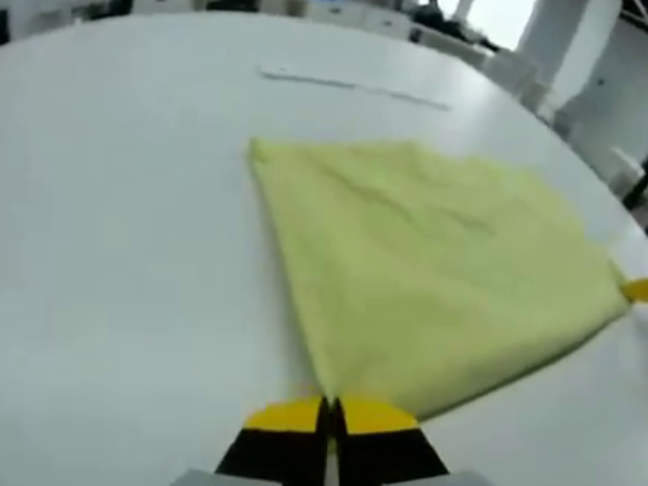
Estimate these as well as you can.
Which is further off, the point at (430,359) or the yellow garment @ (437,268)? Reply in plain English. The yellow garment @ (437,268), I'd say.
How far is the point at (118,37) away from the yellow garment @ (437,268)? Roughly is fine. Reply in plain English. Around 71 centimeters.
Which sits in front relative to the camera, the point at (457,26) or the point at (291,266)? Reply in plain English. It looks like the point at (291,266) is nearer.
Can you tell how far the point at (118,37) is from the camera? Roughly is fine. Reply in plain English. I'd say 46 centimeters.
